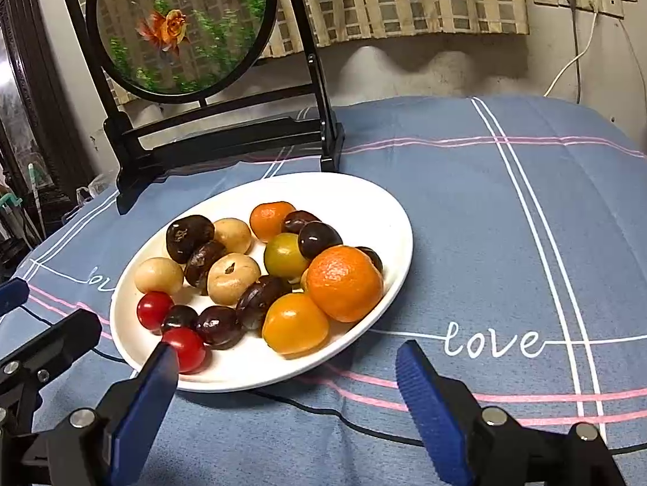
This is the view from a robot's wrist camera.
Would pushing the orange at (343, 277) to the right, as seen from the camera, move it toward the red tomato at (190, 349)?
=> No.
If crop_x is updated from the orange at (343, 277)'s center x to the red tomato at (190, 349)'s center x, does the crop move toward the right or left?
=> Left.
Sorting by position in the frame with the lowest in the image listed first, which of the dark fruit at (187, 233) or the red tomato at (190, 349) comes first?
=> The red tomato.
